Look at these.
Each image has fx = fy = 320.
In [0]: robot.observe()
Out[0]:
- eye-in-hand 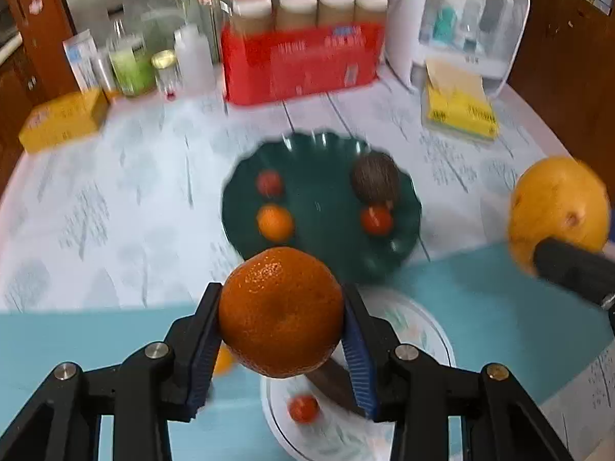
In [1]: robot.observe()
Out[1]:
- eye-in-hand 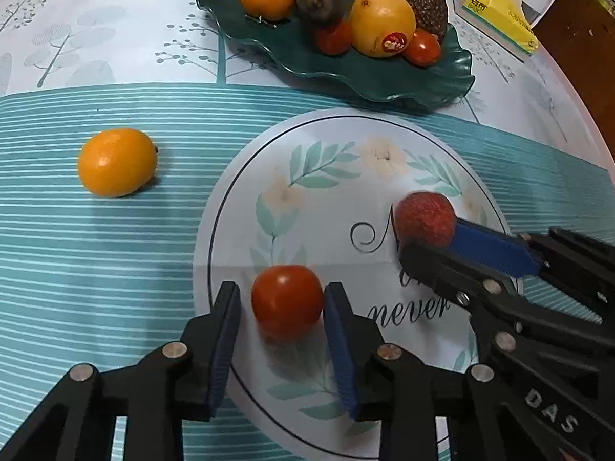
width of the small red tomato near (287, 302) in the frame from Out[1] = 27 mm
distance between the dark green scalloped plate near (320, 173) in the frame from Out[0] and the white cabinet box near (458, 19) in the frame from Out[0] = 449 mm
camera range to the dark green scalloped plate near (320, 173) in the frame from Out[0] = 417 mm
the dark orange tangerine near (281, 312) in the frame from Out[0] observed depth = 92 mm
